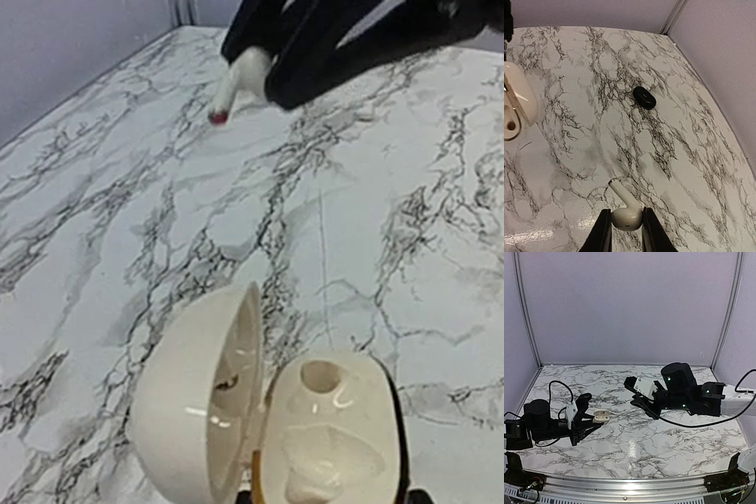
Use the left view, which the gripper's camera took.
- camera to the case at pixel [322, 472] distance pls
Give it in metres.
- 0.080 metres.
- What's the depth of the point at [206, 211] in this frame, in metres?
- 0.487 metres.
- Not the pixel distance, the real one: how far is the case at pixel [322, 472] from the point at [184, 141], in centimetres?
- 52.8 centimetres.
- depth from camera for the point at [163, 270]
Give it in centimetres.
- 44.2 centimetres.
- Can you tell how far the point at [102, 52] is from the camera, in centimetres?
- 79.9 centimetres.
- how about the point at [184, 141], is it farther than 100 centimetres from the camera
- No.
